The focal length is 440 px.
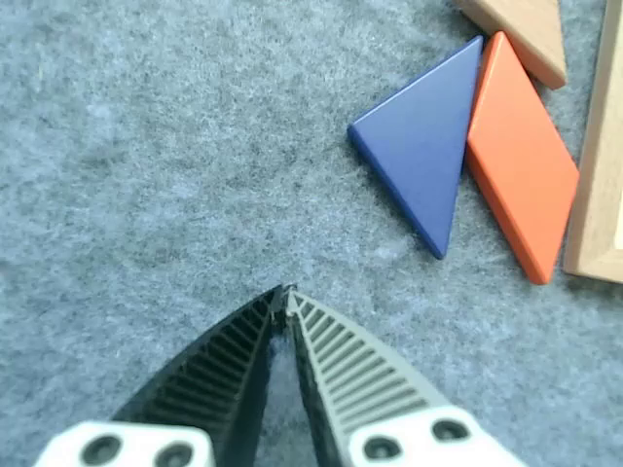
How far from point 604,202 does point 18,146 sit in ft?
0.560

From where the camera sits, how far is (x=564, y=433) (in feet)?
0.436

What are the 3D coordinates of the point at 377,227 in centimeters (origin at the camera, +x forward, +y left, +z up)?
(13.2, -2.0, 0.2)

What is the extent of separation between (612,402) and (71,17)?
20.0 centimetres

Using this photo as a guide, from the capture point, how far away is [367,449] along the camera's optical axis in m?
0.071

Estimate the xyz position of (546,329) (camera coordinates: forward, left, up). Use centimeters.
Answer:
(13.4, -7.1, -2.9)

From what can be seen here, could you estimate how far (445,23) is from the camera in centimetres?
13.5

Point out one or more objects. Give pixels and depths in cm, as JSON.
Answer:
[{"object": "blue triangle", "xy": [419, 161], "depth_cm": 12.4}]

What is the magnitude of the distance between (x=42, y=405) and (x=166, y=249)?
56 millimetres

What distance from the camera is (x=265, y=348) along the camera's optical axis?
108mm

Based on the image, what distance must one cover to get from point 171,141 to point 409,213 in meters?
0.073

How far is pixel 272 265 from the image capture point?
13.1 cm

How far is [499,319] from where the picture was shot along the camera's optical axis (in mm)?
133

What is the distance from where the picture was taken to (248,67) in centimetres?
13.2

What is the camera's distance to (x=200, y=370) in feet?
0.305
